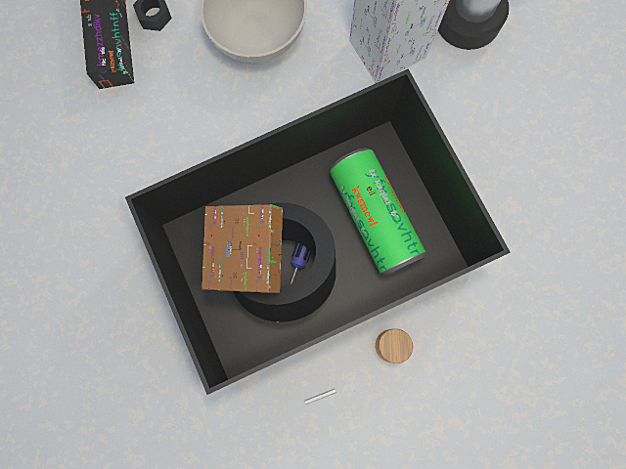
Distance of the nut at (156, 19) from the lens, in centimetres? 67.2 centimetres
Camera-to-can at (377, 211) range, in centimetres? 59.1 centimetres
The bowl at (253, 26): how much farther than the cylinder at (394, 346), in centimetres? 10.0 centimetres
